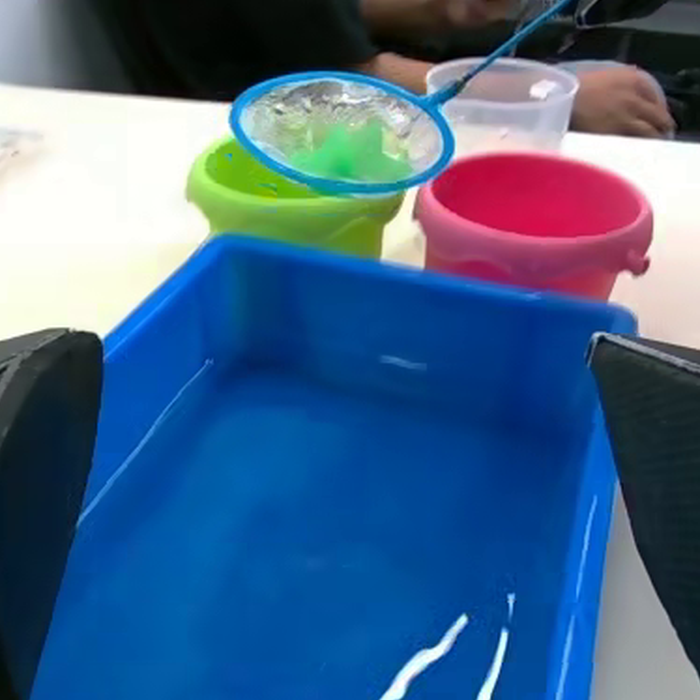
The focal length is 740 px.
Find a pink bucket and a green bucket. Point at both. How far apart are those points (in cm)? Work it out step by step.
Pink bucket: at (545, 204), depth ≈ 38.9 cm
Green bucket: at (242, 197), depth ≈ 33.6 cm
Offset across the image ≈ 15.7 cm
Depth offset = 38.9 - 33.6 = 5.3 cm
Total distance = sqrt(offset across the image^2 + depth offset^2) = sqrt(15.7^2 + 5.3^2) = 16.6 cm
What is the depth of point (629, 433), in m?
0.088
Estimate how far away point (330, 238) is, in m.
0.343
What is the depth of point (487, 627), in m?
0.250
